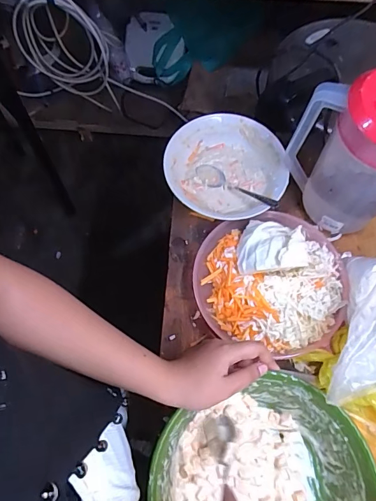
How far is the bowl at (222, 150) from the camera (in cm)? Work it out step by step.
Opposite edges: (163, 169), (289, 169)
True size ≈ 19.9 cm
Size in pixels = 289 - 163 = 126 px
Focal length ≈ 400 px
Distance from the camera = focal length × true size / size in pixels = 400 × 19.9 / 126 = 63.2 cm
